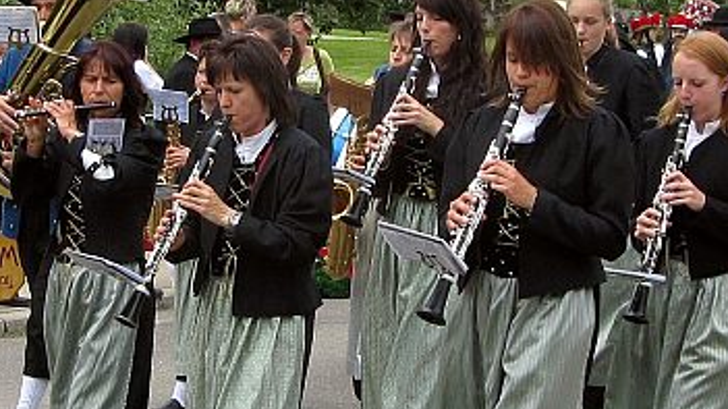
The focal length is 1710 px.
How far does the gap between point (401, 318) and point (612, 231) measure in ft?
6.06

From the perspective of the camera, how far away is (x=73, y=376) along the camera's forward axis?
20.8 feet

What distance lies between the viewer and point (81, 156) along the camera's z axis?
6.40m

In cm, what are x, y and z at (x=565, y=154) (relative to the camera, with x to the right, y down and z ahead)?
(63, -15, 533)

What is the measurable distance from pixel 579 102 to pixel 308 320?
4.16ft

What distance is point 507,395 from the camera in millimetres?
5240

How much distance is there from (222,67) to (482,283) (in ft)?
3.72

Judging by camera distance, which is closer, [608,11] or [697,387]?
[697,387]

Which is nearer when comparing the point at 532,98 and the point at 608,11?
the point at 532,98

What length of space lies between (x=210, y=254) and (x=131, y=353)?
738 mm

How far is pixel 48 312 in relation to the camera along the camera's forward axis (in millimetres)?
6501

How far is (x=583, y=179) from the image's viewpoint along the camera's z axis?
5.32 m

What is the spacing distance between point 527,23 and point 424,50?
1534mm

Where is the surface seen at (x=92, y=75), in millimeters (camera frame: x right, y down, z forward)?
(-1015, -480, 6448)

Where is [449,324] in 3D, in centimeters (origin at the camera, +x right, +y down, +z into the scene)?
(28, 39, 559)

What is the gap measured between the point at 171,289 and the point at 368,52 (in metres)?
29.3

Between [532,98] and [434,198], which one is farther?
[434,198]

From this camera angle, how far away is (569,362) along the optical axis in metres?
5.28

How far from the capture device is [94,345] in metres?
6.33

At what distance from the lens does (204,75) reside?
5888 millimetres

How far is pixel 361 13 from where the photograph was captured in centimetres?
2513
